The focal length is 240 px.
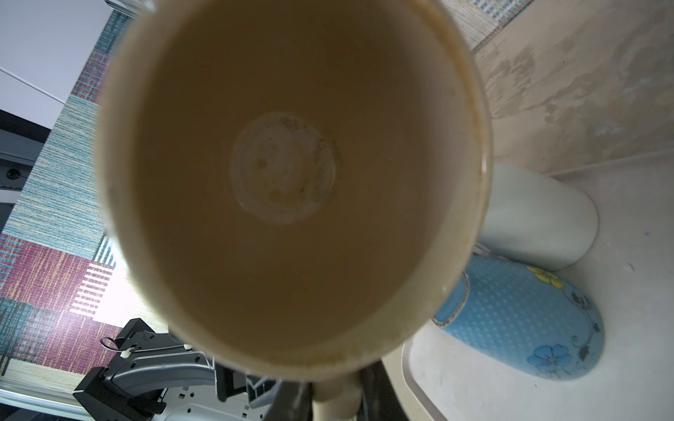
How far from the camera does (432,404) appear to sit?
29.6 cm

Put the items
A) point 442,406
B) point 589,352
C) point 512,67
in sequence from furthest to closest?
point 512,67 > point 442,406 > point 589,352

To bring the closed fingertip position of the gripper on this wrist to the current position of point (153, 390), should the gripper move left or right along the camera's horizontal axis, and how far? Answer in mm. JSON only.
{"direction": "left", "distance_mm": 274}

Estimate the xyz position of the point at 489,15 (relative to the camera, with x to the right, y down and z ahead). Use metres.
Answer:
(0.284, -0.327, 0.428)

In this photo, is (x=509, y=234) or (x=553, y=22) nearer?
(x=509, y=234)

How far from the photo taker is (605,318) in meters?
0.174

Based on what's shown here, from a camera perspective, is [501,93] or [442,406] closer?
[442,406]

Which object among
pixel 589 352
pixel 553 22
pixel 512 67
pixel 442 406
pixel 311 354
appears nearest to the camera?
pixel 311 354

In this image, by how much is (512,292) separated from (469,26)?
499mm

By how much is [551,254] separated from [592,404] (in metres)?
0.100

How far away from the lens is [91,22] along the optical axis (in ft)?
2.250

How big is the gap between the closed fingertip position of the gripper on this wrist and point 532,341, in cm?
16.4

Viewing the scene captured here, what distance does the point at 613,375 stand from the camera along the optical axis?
16.2 cm

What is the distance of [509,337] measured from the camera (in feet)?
0.560

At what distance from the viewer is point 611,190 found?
19.5cm

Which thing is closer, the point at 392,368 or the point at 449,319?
the point at 449,319

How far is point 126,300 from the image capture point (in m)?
0.682

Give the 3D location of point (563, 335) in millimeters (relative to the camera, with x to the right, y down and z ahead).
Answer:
(163, 84, 167)

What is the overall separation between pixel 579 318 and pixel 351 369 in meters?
0.209

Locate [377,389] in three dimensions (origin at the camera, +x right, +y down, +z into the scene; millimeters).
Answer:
(12, 44, 62)

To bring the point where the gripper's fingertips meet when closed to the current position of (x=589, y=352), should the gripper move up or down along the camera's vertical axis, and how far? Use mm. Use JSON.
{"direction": "down", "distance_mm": 45}

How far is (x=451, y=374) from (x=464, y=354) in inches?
1.17

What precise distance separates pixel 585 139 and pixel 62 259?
1.098m

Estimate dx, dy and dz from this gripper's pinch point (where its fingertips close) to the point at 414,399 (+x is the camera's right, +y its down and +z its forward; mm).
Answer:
(114, 200, 238)

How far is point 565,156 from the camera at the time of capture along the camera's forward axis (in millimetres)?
243

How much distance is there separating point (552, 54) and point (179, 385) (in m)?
0.657

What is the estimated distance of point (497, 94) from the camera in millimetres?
370
